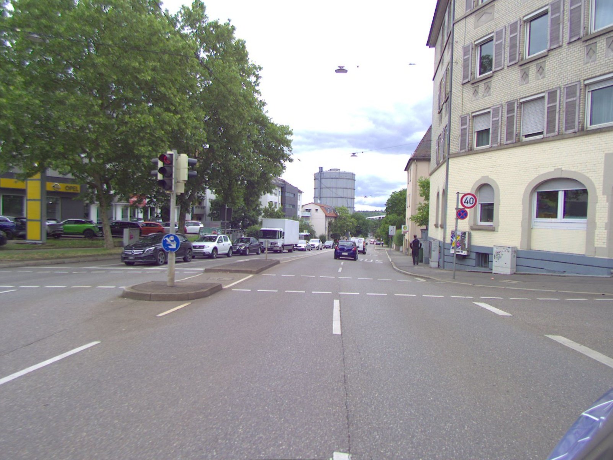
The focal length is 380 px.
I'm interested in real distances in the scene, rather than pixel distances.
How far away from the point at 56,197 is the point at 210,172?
54.4 feet

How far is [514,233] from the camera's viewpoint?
15.6 m

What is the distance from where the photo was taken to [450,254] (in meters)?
18.6

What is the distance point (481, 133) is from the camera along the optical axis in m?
17.5

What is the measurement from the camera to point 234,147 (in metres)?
28.2

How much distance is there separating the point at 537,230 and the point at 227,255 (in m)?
18.2

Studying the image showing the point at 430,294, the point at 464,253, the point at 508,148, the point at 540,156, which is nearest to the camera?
the point at 430,294

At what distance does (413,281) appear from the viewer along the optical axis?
13.4 metres

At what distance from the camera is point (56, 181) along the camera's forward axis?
33.8 m

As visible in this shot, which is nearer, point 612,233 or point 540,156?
point 612,233

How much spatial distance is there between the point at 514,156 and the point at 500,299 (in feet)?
28.2

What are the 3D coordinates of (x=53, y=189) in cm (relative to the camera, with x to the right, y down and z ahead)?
(-2289, -347, 3331)

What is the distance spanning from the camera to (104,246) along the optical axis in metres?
24.4

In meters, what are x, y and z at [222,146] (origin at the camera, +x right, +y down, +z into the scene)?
(-6.45, -6.12, 28.66)

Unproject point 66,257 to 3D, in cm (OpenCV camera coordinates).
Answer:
(-1260, 138, 1938)

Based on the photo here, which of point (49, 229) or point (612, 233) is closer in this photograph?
point (612, 233)

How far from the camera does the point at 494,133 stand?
1640 cm

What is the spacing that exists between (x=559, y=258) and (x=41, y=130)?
24044 millimetres

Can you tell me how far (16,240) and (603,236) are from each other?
3130cm

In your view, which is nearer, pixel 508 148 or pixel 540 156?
pixel 540 156

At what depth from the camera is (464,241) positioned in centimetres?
1737

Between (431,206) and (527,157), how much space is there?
1053 cm

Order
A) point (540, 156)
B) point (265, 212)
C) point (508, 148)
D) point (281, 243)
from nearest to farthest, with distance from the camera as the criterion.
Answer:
point (540, 156)
point (508, 148)
point (281, 243)
point (265, 212)
